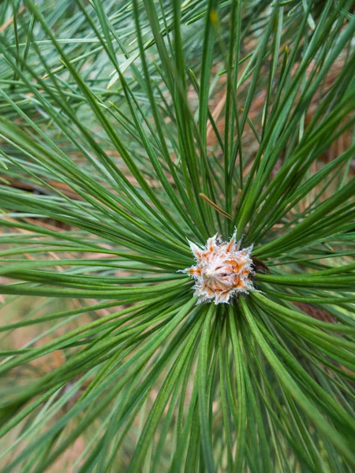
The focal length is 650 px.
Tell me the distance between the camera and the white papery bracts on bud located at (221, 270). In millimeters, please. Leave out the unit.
166
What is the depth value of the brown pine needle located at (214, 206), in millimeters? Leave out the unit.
160
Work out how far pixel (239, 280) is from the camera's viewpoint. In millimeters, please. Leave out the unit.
170
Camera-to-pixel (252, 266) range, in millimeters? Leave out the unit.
176
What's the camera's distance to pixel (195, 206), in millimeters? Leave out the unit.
174
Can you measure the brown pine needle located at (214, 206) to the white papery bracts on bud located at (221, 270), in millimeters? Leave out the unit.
18
